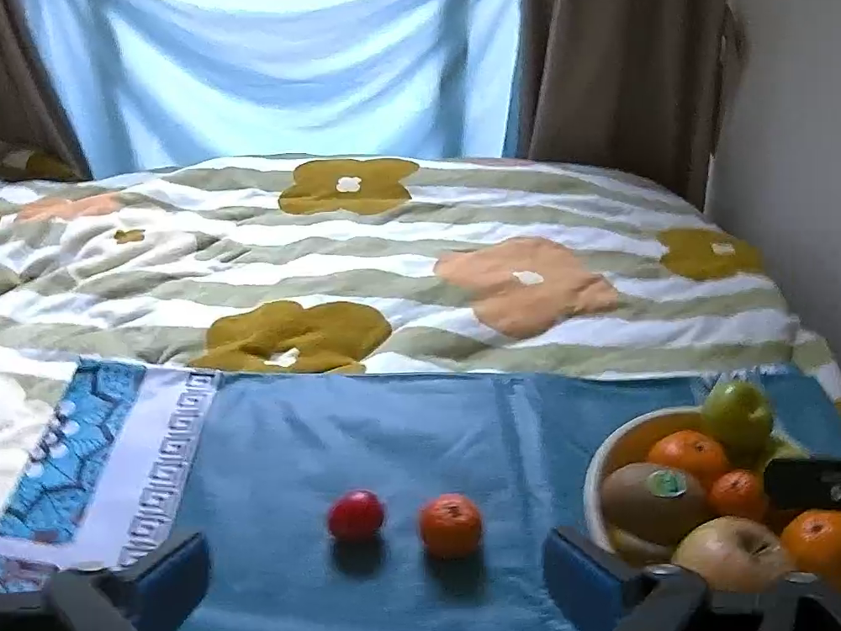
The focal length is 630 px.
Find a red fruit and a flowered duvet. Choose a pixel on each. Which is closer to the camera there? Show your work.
Red fruit: at (356, 516), depth ≈ 36.1 cm
Flowered duvet: at (388, 267), depth ≈ 97.8 cm
Compare the depths: 36.1 < 97.8
Closer to the camera: red fruit
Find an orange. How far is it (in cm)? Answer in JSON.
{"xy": [451, 526], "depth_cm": 34.8}
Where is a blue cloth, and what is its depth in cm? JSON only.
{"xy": [304, 453], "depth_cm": 43.0}
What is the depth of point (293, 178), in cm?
125.0
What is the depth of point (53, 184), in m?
1.277
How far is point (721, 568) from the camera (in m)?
0.271
